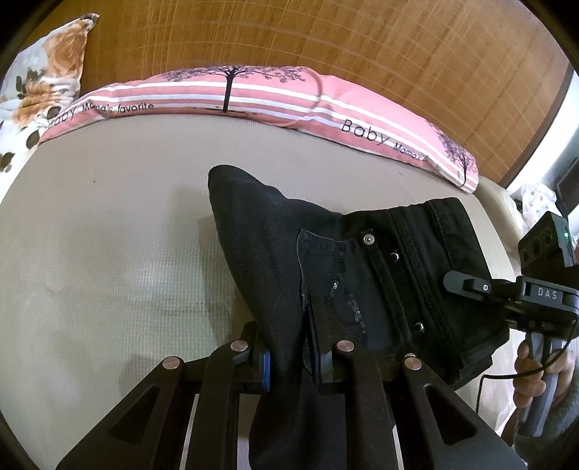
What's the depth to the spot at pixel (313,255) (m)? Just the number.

0.152

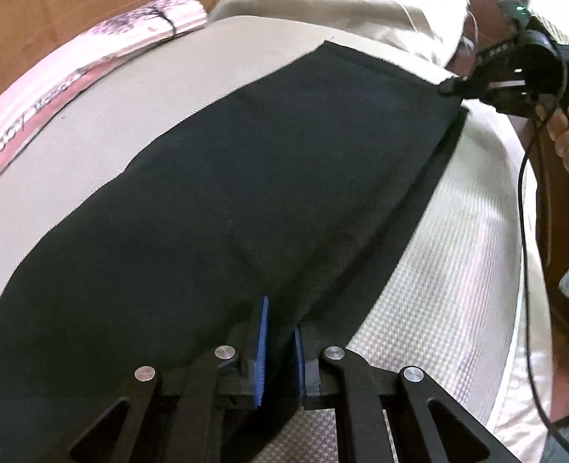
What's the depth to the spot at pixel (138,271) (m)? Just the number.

0.129

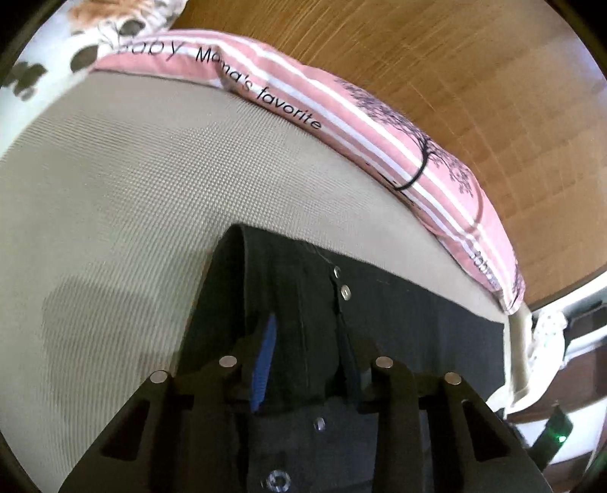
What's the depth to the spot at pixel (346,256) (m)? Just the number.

0.197

